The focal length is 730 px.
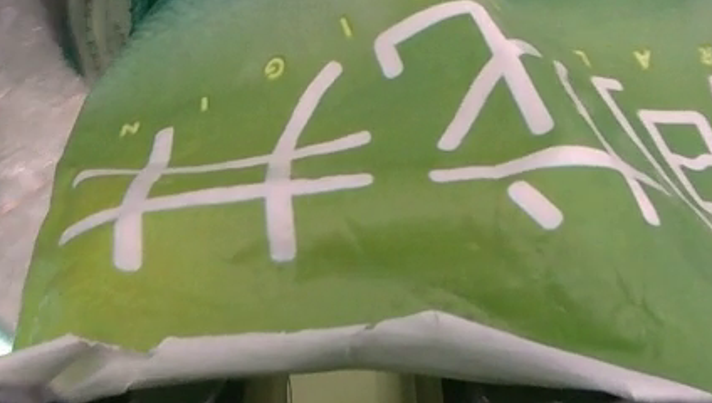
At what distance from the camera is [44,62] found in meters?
0.239

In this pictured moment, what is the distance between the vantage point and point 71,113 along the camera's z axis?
0.827 ft

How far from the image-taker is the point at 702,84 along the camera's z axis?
13.0 cm

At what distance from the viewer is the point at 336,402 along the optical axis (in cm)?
12.0

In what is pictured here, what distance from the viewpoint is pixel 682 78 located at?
5.16 inches

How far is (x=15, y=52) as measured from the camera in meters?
0.231

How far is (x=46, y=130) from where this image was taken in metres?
0.248

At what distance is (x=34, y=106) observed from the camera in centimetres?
24.2
